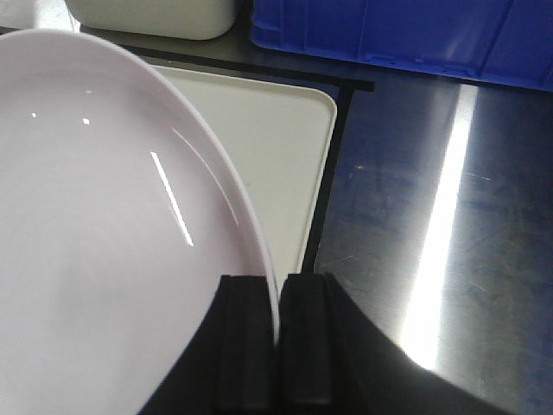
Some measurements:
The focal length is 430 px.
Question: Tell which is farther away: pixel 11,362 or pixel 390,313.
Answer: Pixel 390,313.

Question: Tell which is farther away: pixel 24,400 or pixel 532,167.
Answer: Pixel 532,167.

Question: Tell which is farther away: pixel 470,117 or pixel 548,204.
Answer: Pixel 470,117.

